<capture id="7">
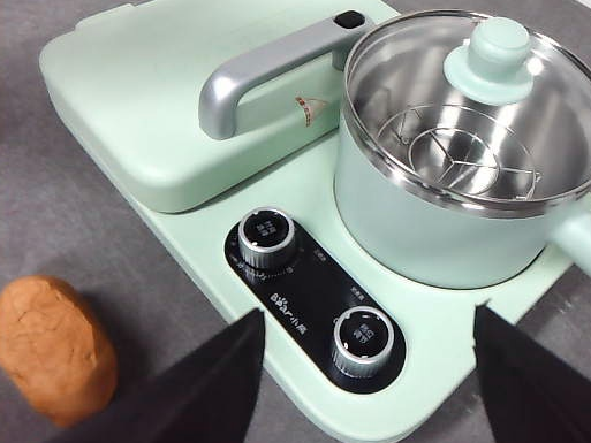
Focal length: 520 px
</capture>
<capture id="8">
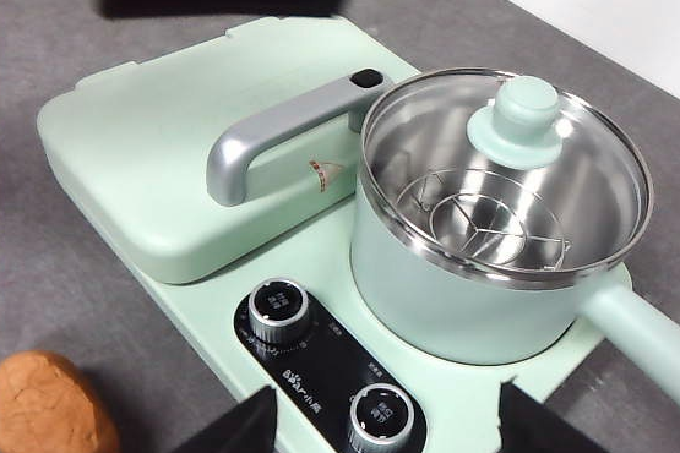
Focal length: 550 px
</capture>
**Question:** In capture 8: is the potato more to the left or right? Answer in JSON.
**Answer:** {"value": "left"}

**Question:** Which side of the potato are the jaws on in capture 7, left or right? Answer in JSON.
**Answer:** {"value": "right"}

